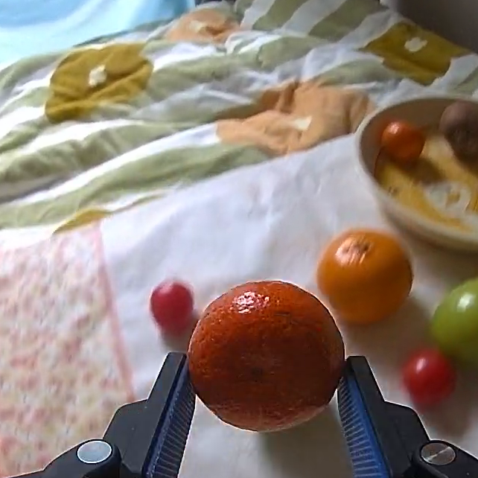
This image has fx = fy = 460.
[request] Would the green fruit seen at (476,321) need a longer hook than the dark orange mandarin seen at (266,365) to pull it in to the camera?
a) no
b) yes
[reply] b
[request] If the arm on the image's left takes whichever of the two is further left, which does it take, the dark orange mandarin seen at (266,365) or the green fruit seen at (476,321)?
a) the dark orange mandarin
b) the green fruit
[reply] a
[request] To get the green fruit seen at (476,321) sliding toward the dark orange mandarin seen at (266,365), which side of it do I hit, left or right, camera view?
a) right
b) left
[reply] a
